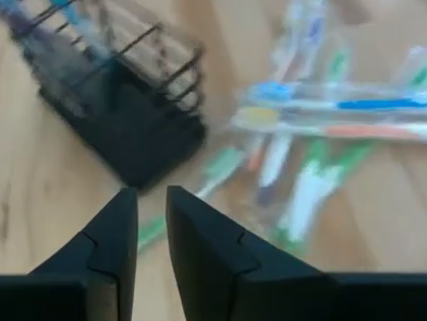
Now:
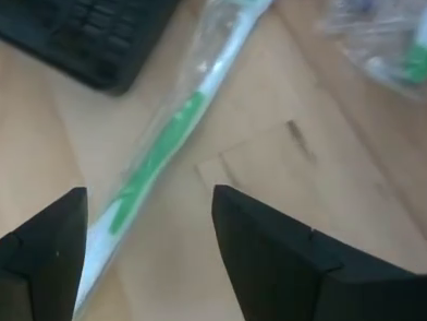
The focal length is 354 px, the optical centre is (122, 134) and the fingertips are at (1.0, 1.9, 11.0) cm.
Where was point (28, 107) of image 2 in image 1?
[82, 184]
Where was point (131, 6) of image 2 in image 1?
[160, 154]
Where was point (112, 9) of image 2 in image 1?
[151, 152]
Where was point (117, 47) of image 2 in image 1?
[147, 170]
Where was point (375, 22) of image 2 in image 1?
[265, 209]
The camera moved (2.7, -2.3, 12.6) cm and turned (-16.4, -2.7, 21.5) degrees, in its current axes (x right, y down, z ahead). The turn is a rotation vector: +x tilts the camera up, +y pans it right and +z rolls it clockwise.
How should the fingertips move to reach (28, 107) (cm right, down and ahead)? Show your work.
In image 1: (82, 184)
Lens distortion: small
With the camera's turn undone = (82, 184) rotated by (16.4, 2.7, -21.5) degrees = (101, 92)
Parallax in x = 101 - 28 = 73 px
Pixels from centre = 101 - 122 = -21 px
Depth = (focal length * move right - pixels from centre * move ahead) / parallax = (354 * 2.7 - (-21) * 12.6) / 73 = (955.8 - (-264.6)) / 73 = 1220.4 / 73 = 16.7 cm
Right of the camera = (x - centre x) * depth / focal length = (28 - 122) * 16.7 / 354 = -4.4 cm
Down from the camera = (y - centre y) * depth / focal length = (107 - 134) * 16.7 / 354 = -1.3 cm
Offset = (right, down, depth) - fingertips = (-4.4, -1.3, 16.7) - (1.0, 1.9, 11.0) = (-5.4, -3.2, 5.7) cm
Between the fingers? no
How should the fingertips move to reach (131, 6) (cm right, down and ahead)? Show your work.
In image 1: (160, 154)
Lens distortion: small
With the camera's turn undone = (160, 154) rotated by (16.4, 2.7, -21.5) degrees = (164, 34)
Parallax in x = 164 - 131 = 33 px
Pixels from centre = 164 - 122 = 42 px
Depth = (focal length * move right - pixels from centre * move ahead) / parallax = (354 * 2.7 - 42 * 12.6) / 33 = (955.8 - 529.2) / 33 = 426.6 / 33 = 12.9 cm
Right of the camera = (x - centre x) * depth / focal length = (131 - 122) * 12.9 / 354 = 0.3 cm
Down from the camera = (y - centre y) * depth / focal length = (6 - 134) * 12.9 / 354 = -4.7 cm
Offset = (right, down, depth) - fingertips = (0.3, -4.7, 12.9) - (1.0, 1.9, 11.0) = (-0.7, -6.6, 1.9) cm
Between the fingers? no
